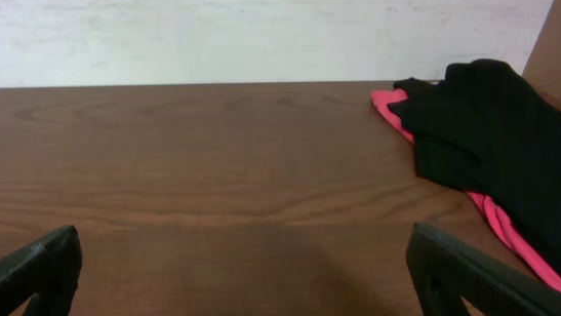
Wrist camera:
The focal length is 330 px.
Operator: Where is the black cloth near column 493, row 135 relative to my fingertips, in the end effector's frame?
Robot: right by 29.4 centimeters, down by 9.6 centimeters, forward by 27.9 centimeters
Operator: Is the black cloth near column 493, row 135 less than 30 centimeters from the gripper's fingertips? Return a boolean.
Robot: false
